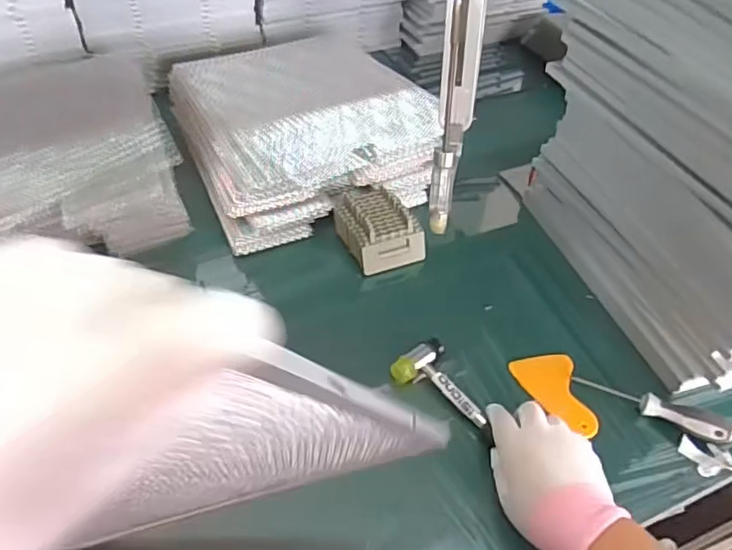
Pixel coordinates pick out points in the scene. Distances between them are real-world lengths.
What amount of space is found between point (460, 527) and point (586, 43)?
1.835 feet

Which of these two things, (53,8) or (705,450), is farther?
(53,8)

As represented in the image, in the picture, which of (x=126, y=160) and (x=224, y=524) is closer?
(x=126, y=160)

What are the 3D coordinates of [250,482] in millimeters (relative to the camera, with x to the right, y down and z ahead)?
(-83, 148, 414)

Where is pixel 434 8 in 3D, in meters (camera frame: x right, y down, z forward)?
(0.124, -0.481, 1.045)

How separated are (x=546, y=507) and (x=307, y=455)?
0.688 feet

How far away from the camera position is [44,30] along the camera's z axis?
2.777 feet

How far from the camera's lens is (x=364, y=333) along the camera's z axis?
1.251 m

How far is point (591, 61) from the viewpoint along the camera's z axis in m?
0.597

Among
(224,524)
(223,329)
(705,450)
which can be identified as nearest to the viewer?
(223,329)

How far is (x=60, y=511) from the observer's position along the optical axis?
16.4cm

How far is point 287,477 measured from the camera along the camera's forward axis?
42.4 centimetres

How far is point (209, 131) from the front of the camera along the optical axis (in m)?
0.760

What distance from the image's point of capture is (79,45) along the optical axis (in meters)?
0.886

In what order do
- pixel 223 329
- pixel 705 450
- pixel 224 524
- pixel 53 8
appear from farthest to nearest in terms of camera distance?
pixel 53 8 > pixel 224 524 > pixel 705 450 > pixel 223 329

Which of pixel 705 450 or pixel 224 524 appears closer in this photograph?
pixel 705 450

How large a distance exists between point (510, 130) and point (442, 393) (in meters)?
0.895

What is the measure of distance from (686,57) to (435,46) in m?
0.654

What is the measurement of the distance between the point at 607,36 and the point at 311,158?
1.144 feet

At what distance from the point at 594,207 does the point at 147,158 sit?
513mm

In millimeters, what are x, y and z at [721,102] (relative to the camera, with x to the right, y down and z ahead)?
(288, -140, 470)

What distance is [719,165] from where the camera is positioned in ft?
1.617

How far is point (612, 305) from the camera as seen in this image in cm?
70.1
